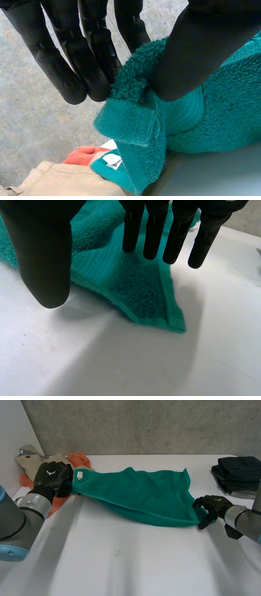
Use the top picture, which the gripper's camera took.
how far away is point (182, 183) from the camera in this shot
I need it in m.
Roughly 0.276 m.

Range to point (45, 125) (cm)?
58.5 cm from the camera.

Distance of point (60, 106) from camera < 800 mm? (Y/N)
Y

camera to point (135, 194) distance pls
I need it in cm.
Depth: 26.0 cm.

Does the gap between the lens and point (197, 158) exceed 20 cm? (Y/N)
Y

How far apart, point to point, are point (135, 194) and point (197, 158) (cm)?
Estimated: 11.7 cm.

